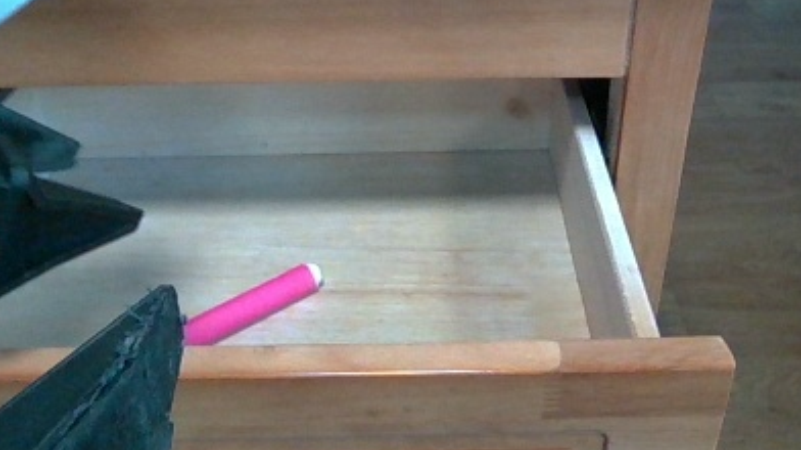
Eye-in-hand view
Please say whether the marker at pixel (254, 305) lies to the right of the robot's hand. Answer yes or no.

no

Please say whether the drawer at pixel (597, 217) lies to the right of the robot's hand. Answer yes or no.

yes

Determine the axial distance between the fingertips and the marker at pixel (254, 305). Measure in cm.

approx. 23.8 centimetres

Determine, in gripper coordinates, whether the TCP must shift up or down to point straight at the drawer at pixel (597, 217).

down

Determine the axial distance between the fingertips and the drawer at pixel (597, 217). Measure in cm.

approx. 23.1 centimetres

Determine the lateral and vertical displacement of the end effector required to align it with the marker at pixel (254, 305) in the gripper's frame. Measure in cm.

left by 10.1 centimetres and down by 21.9 centimetres

